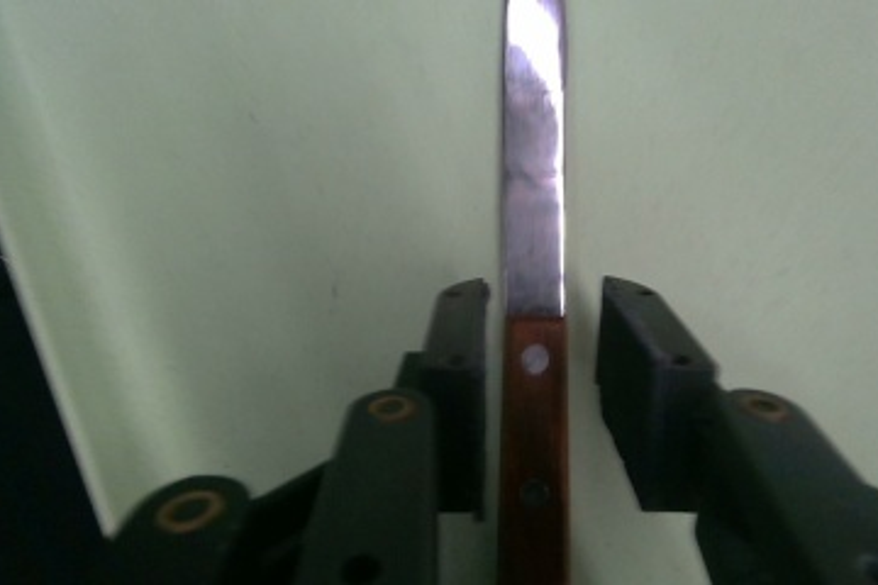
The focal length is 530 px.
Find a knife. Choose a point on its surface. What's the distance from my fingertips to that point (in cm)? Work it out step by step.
Where the fingertips would meet: at (535, 332), depth: about 11.2 cm
Knife: at (532, 466), depth: about 9.4 cm
Forward = object depth - fingertip depth = 9.4 - 11.2 = -1.8 cm
Right of the fingertips: about -0.2 cm
Down from the fingertips: about 2.3 cm
Distance = sqrt(forward^2 + right^2 + down^2) = sqrt((-1.8)^2 + (-0.2)^2 + 2.3^2) = 2.9 cm
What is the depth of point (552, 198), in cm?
12.4
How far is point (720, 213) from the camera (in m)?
0.122
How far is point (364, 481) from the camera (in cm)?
5.5
